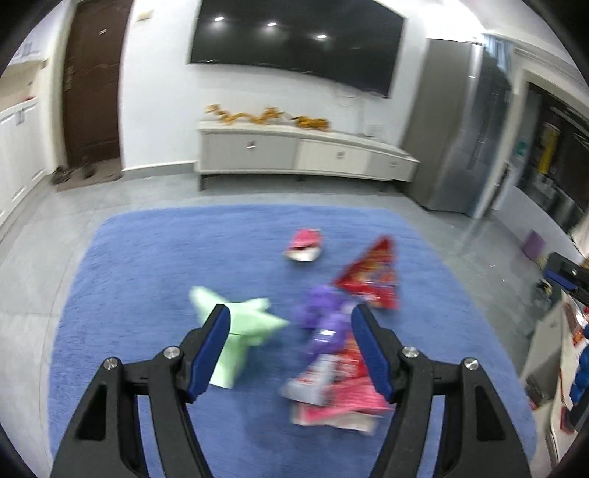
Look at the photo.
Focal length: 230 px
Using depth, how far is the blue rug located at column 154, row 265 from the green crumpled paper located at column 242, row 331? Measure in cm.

It comes to 14.9 centimeters.

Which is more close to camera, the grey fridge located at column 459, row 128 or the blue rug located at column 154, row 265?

The blue rug, it seems.

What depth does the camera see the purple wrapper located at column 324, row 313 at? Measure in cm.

18.9 centimeters.

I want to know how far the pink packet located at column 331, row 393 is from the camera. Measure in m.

Maybe 0.142 meters.

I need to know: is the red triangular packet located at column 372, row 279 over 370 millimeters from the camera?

No

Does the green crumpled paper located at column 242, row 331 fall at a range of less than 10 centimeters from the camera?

No

